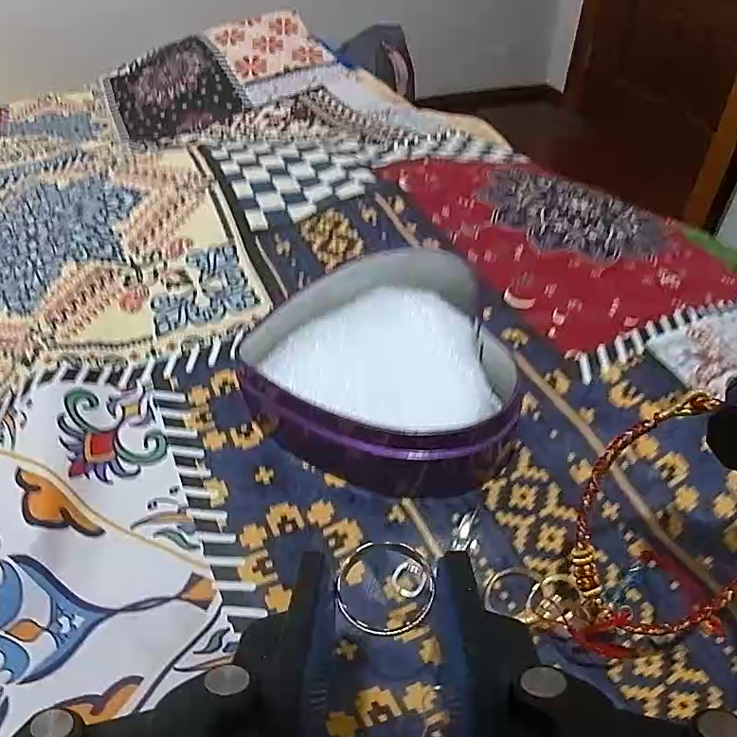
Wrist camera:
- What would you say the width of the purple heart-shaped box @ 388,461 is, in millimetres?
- About 84 mm, judging by the image.
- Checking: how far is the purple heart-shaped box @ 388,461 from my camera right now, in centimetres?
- Roughly 18.6 cm from the viewpoint.
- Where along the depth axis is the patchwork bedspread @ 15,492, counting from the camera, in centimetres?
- Roughly 17.2 cm.
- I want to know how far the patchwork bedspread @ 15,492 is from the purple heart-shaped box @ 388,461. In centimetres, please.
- About 13.1 cm.
